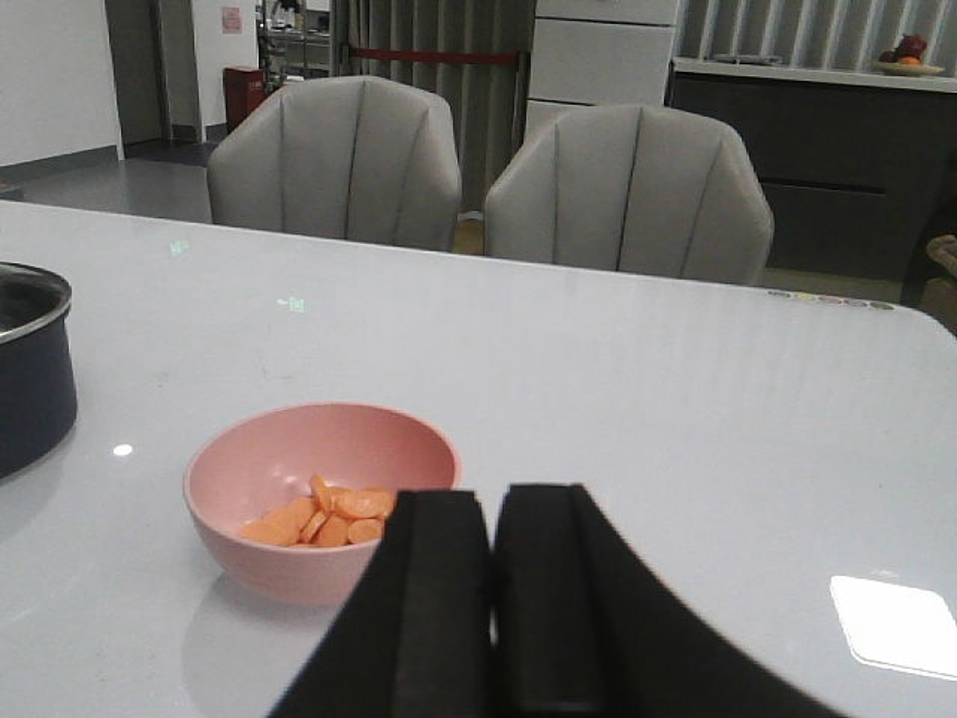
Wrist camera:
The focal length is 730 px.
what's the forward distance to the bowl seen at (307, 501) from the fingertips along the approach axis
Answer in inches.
Approximately 10.1 inches.
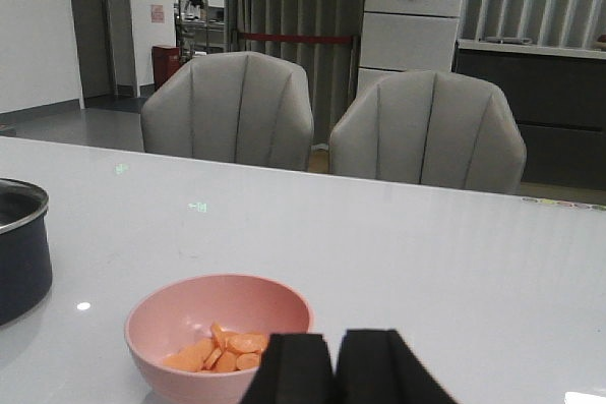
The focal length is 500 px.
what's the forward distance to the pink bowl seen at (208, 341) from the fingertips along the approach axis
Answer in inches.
Approximately 10.1 inches.
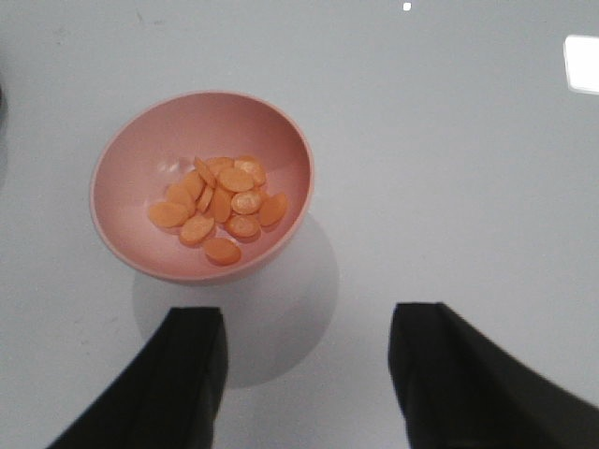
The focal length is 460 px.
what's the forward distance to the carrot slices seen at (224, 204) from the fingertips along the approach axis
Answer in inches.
Approximately 7.8 inches.
